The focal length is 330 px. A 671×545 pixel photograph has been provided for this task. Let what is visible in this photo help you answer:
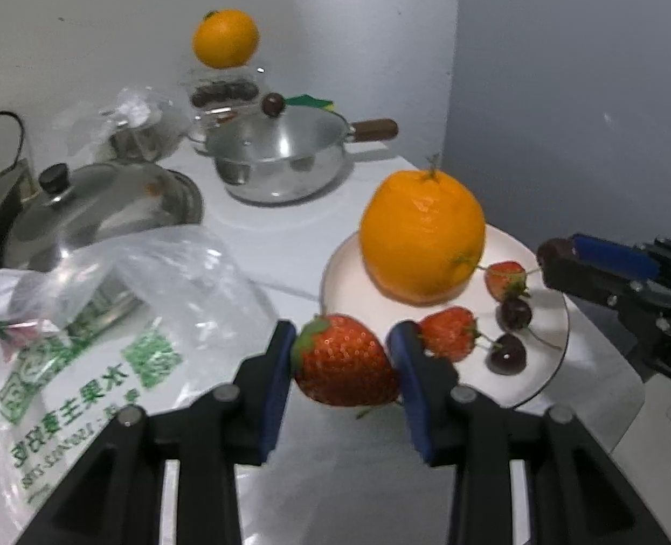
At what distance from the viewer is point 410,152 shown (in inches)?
31.38

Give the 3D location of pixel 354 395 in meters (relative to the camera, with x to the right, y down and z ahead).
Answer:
(0.006, 0.039, 0.101)

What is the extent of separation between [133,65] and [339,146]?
41.8cm

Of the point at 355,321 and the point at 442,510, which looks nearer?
the point at 355,321

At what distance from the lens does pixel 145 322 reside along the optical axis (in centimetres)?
23.5

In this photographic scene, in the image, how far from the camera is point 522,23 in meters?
0.293

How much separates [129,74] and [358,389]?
1.990 ft

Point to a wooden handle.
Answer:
[375, 130]

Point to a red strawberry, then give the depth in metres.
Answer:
(345, 362), 0.097 metres

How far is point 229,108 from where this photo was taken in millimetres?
429

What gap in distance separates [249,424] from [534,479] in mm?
71

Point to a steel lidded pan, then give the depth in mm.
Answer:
[102,209], 271 mm

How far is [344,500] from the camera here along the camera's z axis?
0.518ft

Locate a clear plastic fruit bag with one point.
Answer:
(91, 333)

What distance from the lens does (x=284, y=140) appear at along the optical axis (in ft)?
1.250

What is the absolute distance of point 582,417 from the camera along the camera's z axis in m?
0.174

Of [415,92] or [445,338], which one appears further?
[415,92]

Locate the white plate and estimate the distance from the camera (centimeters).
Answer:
[555, 354], 18.3 centimeters

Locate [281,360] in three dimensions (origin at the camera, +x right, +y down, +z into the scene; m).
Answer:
(-0.017, 0.027, 0.098)

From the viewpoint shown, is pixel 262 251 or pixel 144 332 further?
pixel 262 251

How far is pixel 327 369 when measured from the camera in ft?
0.318

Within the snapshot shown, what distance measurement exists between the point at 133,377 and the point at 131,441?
190 mm
